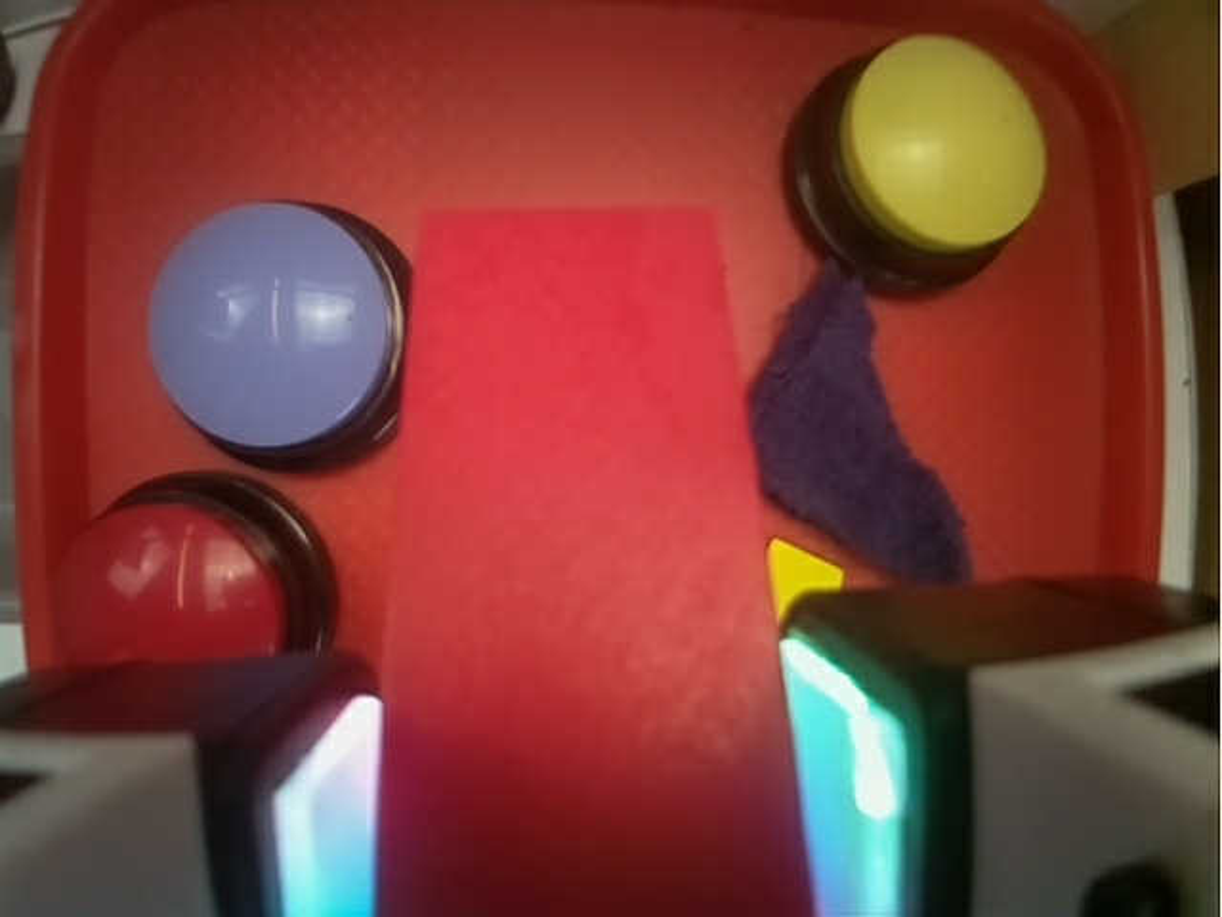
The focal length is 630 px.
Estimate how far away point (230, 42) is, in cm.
20.4
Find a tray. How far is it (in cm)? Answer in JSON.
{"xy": [392, 113], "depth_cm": 20.9}
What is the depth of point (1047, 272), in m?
0.23
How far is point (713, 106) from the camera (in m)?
0.22
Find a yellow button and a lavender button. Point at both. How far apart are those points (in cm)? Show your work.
Yellow button: pixel (940, 128), depth ≈ 18.4 cm
Lavender button: pixel (273, 323), depth ≈ 17.6 cm
Offset across the image ≈ 20.7 cm
Depth offset = 18.4 − 17.6 = 0.8 cm
Straight-line distance = √(offset across the image² + depth offset²) = √(20.7² + 0.8²) = 20.7 cm
